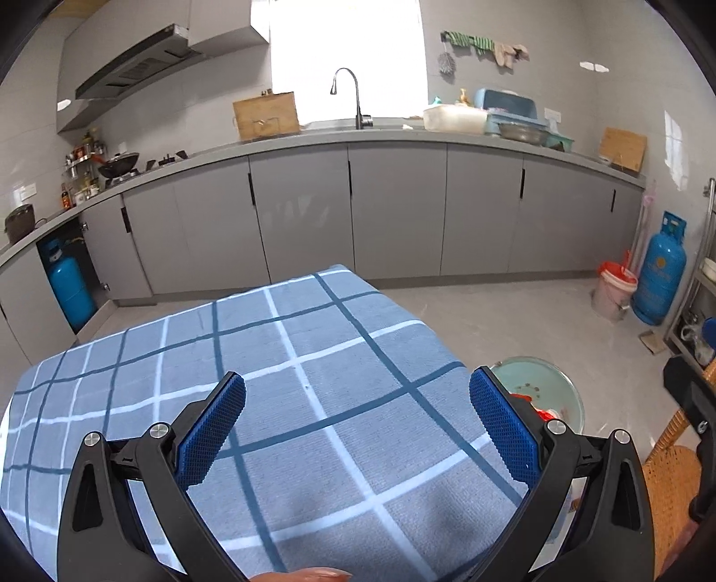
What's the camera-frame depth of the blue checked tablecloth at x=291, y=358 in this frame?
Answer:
36.0 centimeters or so.
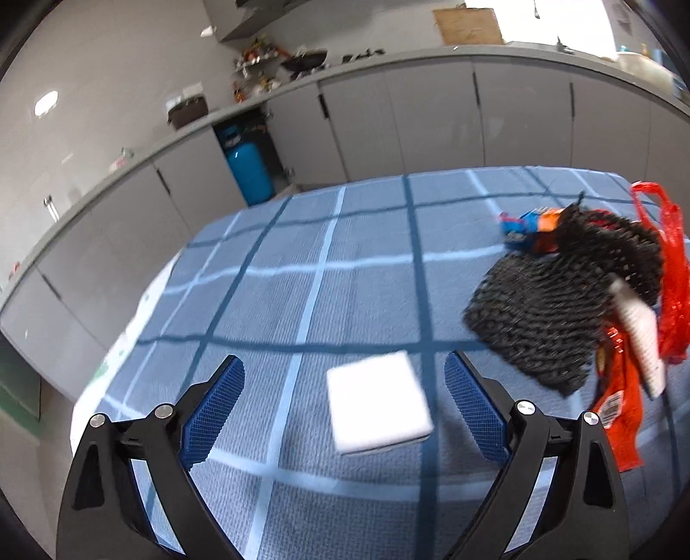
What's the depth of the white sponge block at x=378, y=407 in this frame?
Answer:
14.0 centimeters or so.
